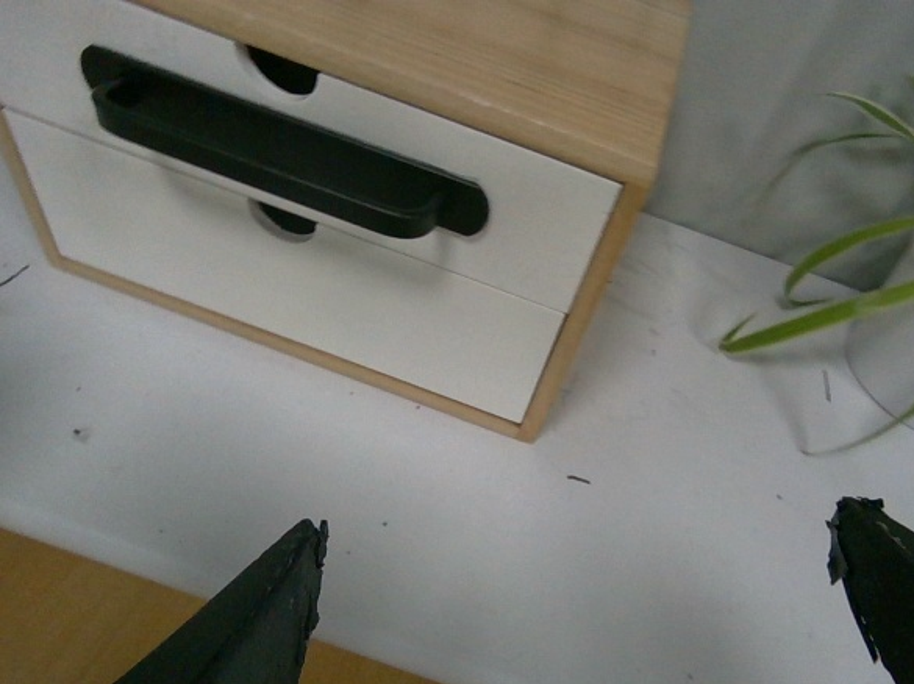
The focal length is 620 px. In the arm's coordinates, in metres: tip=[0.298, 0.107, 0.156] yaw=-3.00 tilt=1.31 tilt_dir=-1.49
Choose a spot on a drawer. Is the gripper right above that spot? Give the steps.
Drawer: pixel (530, 235)
Spot straight below the gripper: below the image
Gap right in the image: about 0.024 m
Gap up in the image: about 0.206 m
Image right, in the arm's axes = (cos(yaw), sin(yaw)) = (cos(-3.00), sin(-3.00)) = (-0.990, -0.141)
Image up, in the arm's axes = (-sin(yaw), cos(yaw)) = (0.141, -0.990)
Move = gap right * image right + gap up * image up = 0.024 * (-0.990, -0.141) + 0.206 * (0.141, -0.990) = (0.005, -0.207) m
Target = tip + move = (0.298, 0.107) + (0.005, -0.207) = (0.303, -0.100) m
Length of the move = sqrt(0.005^2 + (-0.207)^2) = 0.207 m
Lined up (within 0.02 m)? 0.207 >= 0.02, so no
